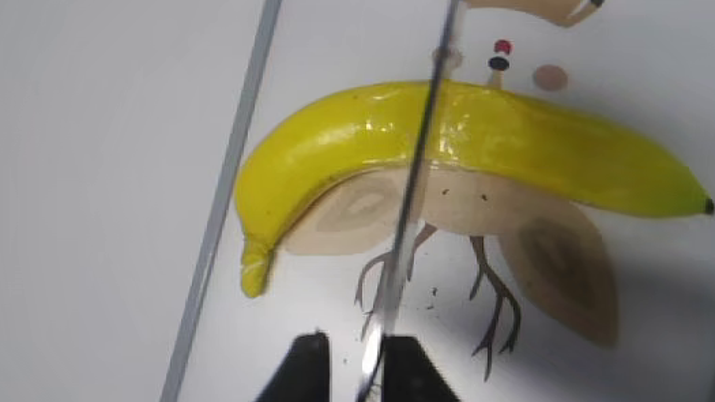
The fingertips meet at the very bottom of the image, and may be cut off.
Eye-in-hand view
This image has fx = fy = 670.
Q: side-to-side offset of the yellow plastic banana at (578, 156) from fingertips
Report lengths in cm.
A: Around 8.1 centimetres right.
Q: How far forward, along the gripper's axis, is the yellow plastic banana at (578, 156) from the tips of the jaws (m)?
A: The yellow plastic banana at (578, 156): 0.130 metres.
